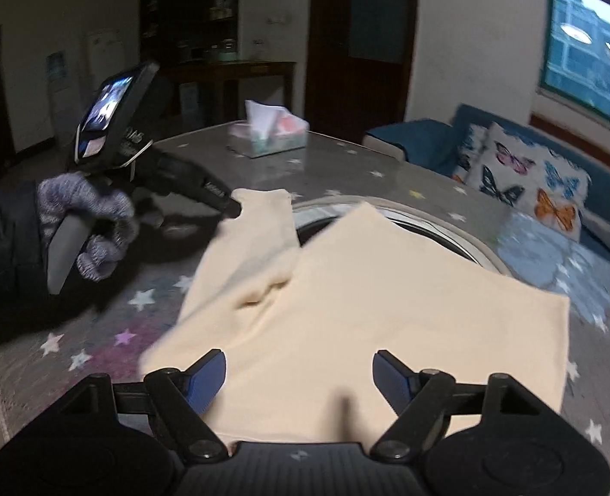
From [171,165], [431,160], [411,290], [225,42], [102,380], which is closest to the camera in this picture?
[102,380]

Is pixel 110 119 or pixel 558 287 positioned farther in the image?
pixel 558 287

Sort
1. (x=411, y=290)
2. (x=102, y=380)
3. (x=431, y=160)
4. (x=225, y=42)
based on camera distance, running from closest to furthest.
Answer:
(x=102, y=380) → (x=411, y=290) → (x=431, y=160) → (x=225, y=42)

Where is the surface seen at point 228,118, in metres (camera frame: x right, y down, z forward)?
(-0.739, -1.295, 2.941)

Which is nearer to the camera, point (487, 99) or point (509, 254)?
point (509, 254)

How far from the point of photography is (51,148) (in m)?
3.306

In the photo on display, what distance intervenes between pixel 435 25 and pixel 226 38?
2.130m

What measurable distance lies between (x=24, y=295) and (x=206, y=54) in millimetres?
2897

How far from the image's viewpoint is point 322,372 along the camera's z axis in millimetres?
213

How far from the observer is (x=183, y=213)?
1.259 feet

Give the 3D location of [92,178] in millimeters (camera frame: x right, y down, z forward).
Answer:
(-158, -56, 200)

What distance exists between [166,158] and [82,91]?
180.22 inches

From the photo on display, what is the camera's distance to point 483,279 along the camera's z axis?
30.4 cm

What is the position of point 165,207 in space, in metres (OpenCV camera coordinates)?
(-0.183, -0.057, 0.395)

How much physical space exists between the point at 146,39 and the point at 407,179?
480.5 centimetres

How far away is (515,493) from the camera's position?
0.033 m

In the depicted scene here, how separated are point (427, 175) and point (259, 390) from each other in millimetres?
489

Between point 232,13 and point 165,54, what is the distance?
140.8 cm

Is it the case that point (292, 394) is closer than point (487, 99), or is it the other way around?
point (292, 394)

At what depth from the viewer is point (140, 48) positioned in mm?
3537

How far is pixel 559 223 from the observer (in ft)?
3.480

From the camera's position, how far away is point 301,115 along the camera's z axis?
2526 millimetres

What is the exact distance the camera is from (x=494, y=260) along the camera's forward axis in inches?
13.49
